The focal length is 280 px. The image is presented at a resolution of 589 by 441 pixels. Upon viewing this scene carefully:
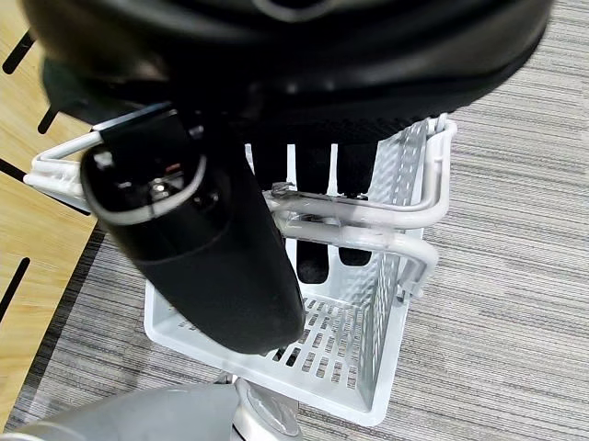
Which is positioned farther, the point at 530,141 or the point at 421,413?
the point at 530,141

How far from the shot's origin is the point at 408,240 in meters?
0.096

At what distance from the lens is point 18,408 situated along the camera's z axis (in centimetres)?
57.0

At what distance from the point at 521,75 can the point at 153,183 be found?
3.605ft

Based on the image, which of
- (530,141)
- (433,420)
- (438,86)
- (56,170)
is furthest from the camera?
(530,141)

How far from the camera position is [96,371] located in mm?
622

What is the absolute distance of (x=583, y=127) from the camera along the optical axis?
71.4 centimetres

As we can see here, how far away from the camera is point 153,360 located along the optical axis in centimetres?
62.1

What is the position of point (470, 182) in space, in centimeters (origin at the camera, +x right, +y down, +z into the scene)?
(44.4, -11.9, 69.5)

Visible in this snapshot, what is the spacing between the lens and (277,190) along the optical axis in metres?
0.101

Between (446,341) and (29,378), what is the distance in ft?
2.966

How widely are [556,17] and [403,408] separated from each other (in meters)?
1.255

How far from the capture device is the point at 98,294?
0.682 meters

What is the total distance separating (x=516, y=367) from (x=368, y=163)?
2.171 ft

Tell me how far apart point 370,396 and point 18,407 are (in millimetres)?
754

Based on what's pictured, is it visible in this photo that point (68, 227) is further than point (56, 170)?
Yes

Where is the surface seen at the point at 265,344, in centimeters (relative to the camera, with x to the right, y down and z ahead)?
(-1.0, 3.9, 9.5)

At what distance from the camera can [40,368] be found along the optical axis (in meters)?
0.618

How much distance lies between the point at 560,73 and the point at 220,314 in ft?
3.805

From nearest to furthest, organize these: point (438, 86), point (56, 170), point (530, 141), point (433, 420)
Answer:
1. point (438, 86)
2. point (56, 170)
3. point (433, 420)
4. point (530, 141)

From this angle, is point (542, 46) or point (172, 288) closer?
point (172, 288)

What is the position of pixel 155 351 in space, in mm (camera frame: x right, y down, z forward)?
(-310, 274, 626)

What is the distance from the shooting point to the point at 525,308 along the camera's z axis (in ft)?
1.902
